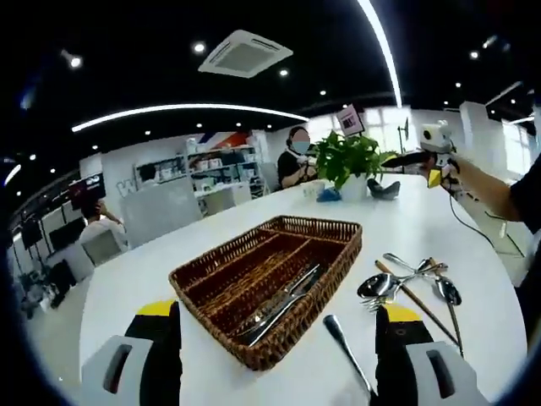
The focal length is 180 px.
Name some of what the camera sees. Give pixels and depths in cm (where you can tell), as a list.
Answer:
- potted plant [347,161]: 64.7 cm
- brown wicker tray [221,255]: 38.2 cm
- round white table [439,224]

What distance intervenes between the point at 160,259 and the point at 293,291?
462mm

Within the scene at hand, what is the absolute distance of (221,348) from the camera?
0.601ft

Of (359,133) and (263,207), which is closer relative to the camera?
(263,207)

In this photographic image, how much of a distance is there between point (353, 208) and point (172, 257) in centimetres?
66.4

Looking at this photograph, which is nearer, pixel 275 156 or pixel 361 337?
pixel 361 337

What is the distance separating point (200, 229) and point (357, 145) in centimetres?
73.0

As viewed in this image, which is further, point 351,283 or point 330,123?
point 330,123

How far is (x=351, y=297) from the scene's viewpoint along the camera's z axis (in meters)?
0.241

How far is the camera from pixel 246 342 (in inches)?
7.33

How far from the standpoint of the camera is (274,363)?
0.155 metres

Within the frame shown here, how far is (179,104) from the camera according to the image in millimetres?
2501

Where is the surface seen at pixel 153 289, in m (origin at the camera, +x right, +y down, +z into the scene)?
(-0.298, 0.163, 0.318)

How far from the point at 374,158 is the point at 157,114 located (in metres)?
4.493

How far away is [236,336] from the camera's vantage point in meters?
0.198

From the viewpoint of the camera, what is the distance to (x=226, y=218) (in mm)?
819

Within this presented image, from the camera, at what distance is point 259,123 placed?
5472 millimetres

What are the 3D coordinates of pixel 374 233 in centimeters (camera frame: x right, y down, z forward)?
(24.5, 3.5, 42.2)
